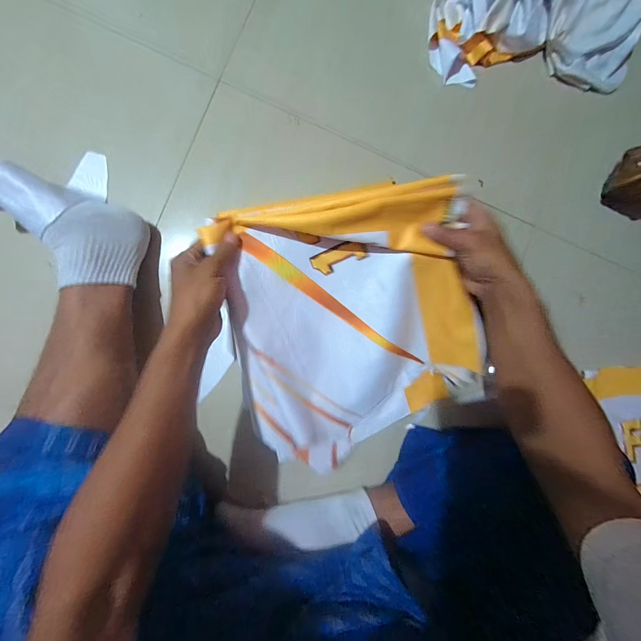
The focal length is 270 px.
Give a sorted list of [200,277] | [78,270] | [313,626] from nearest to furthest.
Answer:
1. [200,277]
2. [313,626]
3. [78,270]

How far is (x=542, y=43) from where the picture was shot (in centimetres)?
46.6

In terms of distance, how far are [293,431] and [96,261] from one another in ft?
1.171

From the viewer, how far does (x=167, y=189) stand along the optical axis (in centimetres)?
44.7

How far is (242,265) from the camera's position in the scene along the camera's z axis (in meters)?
0.328

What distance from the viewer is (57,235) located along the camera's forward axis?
0.345 meters

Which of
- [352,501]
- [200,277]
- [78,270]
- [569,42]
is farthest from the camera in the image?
[569,42]

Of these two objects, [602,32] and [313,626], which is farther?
[602,32]

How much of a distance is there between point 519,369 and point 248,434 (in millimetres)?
403

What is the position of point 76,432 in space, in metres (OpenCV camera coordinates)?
(-0.255, 0.117, 0.283)

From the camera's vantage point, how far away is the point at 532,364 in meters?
0.311

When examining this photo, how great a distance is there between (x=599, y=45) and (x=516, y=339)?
0.566 metres

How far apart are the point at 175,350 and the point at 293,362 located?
156mm

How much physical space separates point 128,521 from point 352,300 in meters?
0.321

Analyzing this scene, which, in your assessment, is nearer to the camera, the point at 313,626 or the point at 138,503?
the point at 138,503

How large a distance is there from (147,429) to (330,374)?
233mm

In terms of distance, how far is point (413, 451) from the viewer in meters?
0.451

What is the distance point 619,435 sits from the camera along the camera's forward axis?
1.613ft

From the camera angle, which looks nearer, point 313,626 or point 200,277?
point 200,277

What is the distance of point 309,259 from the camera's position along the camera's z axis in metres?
0.362

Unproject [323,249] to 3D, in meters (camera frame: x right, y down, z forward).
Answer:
(0.004, -0.094, 0.359)

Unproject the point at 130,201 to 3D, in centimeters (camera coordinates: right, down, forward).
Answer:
(-30.7, -19.2, 43.8)

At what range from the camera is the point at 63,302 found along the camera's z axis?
0.339 meters
